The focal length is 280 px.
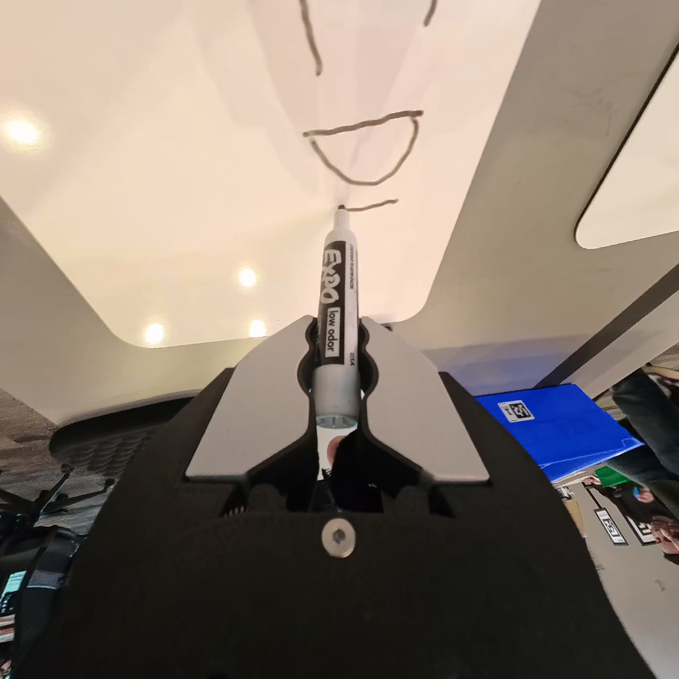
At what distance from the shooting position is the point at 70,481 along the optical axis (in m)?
1.98

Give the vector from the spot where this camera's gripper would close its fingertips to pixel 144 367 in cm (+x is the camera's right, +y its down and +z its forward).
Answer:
(-15.4, 3.0, 8.1)

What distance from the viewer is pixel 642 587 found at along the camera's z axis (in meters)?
4.03

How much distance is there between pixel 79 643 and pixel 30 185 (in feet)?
0.56

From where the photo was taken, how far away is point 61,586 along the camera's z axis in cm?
177.8

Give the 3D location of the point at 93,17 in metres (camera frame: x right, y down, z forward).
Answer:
(-0.082, -0.106, 0.094)

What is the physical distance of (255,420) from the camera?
0.249 ft

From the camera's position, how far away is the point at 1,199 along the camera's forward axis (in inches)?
4.96

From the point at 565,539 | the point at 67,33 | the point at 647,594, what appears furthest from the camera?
the point at 647,594

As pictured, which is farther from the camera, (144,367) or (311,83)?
(144,367)

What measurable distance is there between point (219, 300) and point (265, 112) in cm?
11.0

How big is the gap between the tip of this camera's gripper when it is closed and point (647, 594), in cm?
679.5

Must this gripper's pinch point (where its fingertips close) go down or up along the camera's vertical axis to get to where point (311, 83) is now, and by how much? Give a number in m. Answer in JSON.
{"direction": "up", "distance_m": 0.098}

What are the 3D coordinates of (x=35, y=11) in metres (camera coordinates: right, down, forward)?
(-0.097, -0.105, 0.091)

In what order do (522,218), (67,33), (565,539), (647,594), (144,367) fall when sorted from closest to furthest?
1. (565,539)
2. (67,33)
3. (522,218)
4. (144,367)
5. (647,594)

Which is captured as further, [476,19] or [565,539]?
[476,19]

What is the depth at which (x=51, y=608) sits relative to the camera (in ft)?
5.50

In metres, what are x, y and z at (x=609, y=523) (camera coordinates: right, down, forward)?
(2.693, 1.832, 2.841)

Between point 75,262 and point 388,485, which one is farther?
point 75,262

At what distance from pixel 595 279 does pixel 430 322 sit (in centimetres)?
15.5

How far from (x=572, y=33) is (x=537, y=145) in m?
0.04

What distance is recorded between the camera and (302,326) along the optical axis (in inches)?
4.59

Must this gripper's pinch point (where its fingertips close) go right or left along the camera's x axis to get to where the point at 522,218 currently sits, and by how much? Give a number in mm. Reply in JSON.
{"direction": "right", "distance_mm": 124}

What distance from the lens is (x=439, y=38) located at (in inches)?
4.56

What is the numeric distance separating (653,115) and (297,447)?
0.816 ft

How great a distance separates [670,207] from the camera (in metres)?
0.21

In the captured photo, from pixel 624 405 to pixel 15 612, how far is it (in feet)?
10.67
